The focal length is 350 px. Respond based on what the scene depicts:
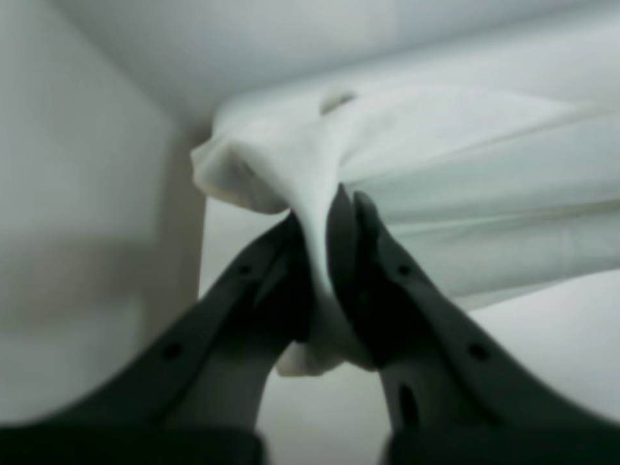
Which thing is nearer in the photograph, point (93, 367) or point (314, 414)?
point (314, 414)

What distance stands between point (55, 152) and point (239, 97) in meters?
0.295

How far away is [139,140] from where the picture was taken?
61.2 cm

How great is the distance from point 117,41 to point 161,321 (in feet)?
1.475

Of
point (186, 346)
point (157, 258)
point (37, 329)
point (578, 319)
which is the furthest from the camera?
point (157, 258)

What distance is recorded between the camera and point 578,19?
0.431 m

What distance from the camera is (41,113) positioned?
49.0cm

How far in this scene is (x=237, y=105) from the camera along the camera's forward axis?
63.7 centimetres

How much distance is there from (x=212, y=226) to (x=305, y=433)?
31.3 centimetres

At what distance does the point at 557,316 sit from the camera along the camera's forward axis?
1.071ft

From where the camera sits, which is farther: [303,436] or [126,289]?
[126,289]

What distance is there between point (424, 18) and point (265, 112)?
28.2 cm

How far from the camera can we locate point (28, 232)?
1.520ft

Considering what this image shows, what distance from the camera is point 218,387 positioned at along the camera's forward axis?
6.6 cm

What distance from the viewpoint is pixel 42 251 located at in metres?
0.476

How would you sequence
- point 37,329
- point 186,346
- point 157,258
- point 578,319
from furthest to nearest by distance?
point 157,258 → point 37,329 → point 578,319 → point 186,346

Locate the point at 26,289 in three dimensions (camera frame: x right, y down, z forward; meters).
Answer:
(-0.355, 0.071, 0.456)

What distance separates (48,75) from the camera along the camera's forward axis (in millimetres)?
502

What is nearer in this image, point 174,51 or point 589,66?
point 589,66

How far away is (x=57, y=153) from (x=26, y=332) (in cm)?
23.9

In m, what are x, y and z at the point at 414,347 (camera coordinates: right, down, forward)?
(0.022, 0.024, 0.072)

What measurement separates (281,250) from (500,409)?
6.5 centimetres

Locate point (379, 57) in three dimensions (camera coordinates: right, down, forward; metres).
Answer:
(0.109, -0.272, 0.542)
